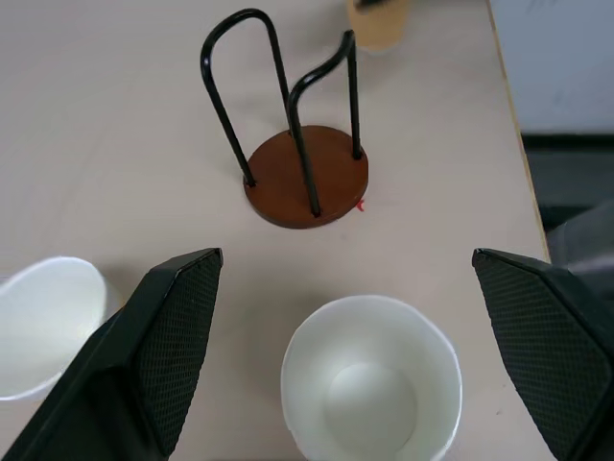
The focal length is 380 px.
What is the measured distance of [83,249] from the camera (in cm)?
31.8

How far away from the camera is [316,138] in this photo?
327 millimetres

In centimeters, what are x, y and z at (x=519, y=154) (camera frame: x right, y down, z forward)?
(17.1, -6.3, 30.6)

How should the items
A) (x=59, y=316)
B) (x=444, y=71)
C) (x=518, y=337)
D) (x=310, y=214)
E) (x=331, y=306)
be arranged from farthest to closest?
(x=444, y=71) > (x=310, y=214) > (x=59, y=316) > (x=331, y=306) > (x=518, y=337)

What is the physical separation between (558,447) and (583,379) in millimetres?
16

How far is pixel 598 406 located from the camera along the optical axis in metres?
0.060

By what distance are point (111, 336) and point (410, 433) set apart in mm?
199

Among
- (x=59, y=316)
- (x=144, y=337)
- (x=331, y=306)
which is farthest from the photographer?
(x=59, y=316)

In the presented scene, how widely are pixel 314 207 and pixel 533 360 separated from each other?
21.3 cm

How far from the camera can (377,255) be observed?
275mm

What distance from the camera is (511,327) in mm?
85

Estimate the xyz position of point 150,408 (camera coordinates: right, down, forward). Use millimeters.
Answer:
(-26, 29, 63)

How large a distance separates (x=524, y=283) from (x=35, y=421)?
9.0 cm

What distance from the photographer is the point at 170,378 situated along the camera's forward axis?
69 mm

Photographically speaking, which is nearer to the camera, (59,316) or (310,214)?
(59,316)

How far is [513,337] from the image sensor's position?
0.084 metres

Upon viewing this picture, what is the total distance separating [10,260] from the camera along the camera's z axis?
323 mm

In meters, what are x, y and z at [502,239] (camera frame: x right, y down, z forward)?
(0.139, 0.006, 0.270)

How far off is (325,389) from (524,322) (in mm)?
170

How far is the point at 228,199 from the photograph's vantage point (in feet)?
1.044

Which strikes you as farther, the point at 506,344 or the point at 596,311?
the point at 506,344

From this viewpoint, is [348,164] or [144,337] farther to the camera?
[348,164]

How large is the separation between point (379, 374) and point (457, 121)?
0.225 m
